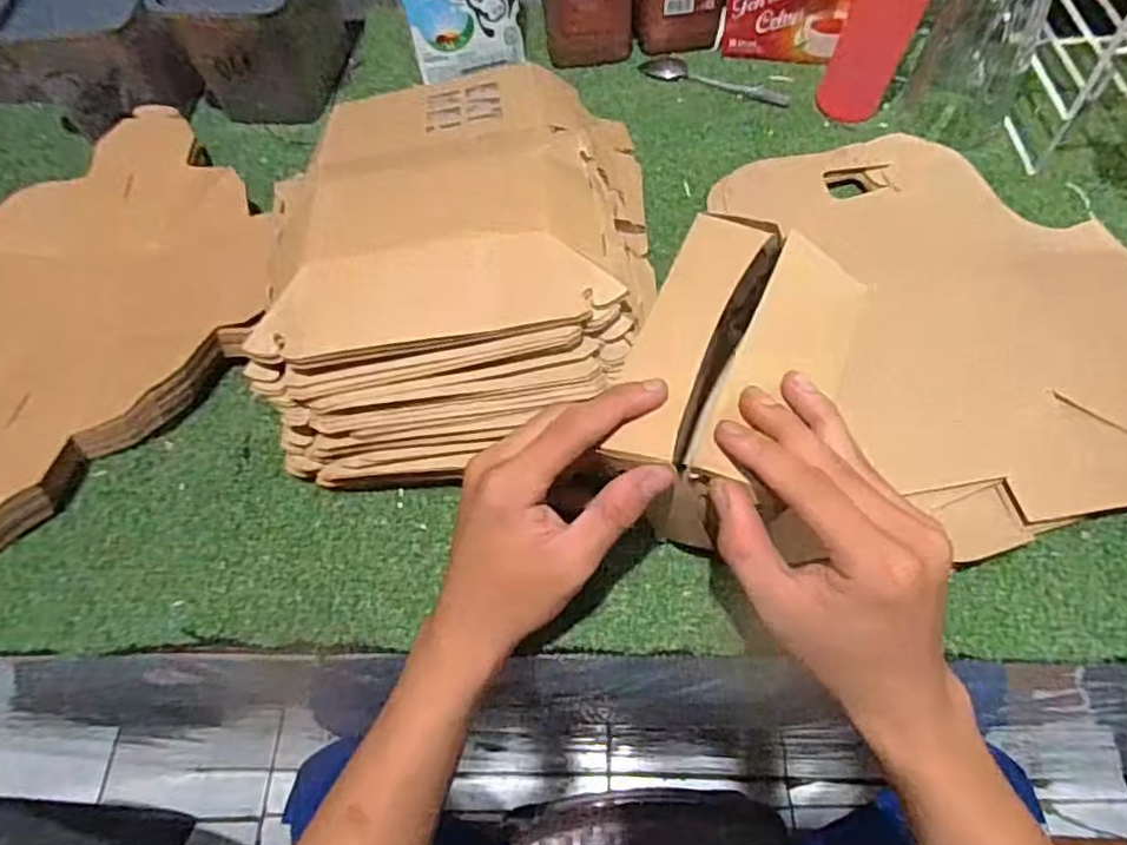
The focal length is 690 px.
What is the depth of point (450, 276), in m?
0.369
